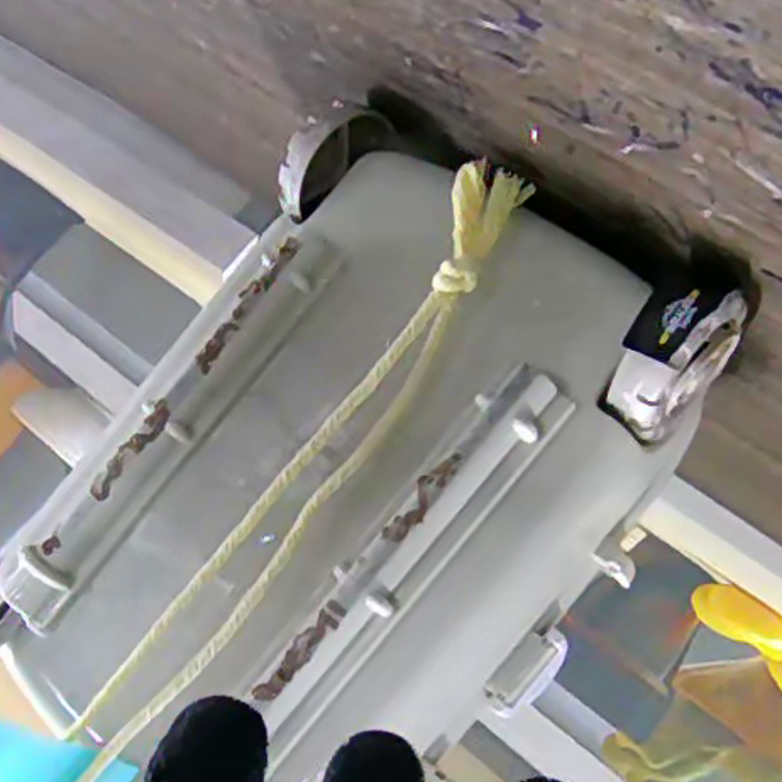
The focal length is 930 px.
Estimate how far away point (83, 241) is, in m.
0.686
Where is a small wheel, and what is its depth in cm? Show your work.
Location: (352, 129)
Edge pixels: (280, 193), (373, 112)
Size in pixels = sqrt((373 - 280)**2 + (193 - 112)**2) = 123 px
True size ~ 4.8 cm
Distance = focal length * true size / size in pixels = 930 * 4.8 / 123 = 36.3 cm
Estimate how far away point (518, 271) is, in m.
0.336
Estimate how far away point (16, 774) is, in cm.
31.0
